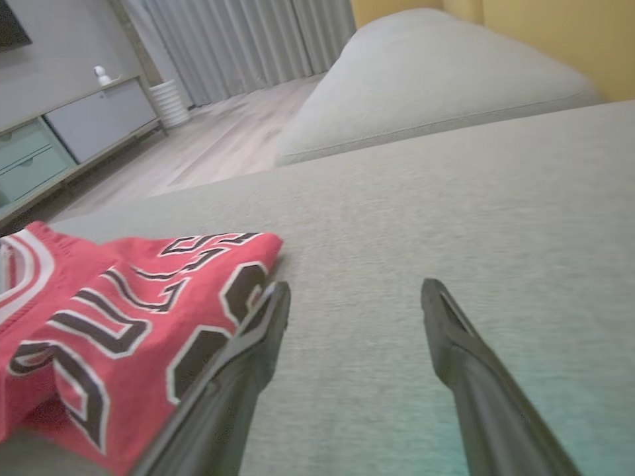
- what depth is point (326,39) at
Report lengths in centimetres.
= 322.8
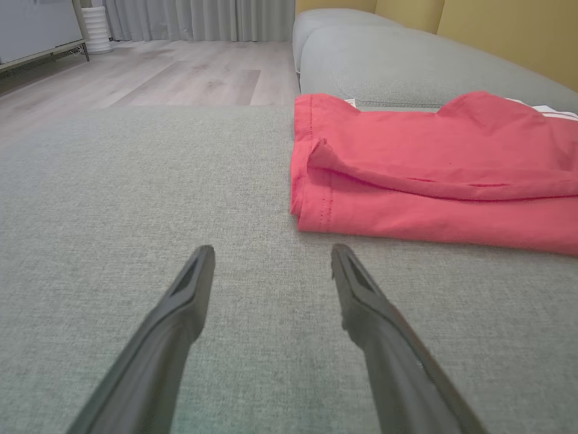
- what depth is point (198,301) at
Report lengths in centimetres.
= 8.2
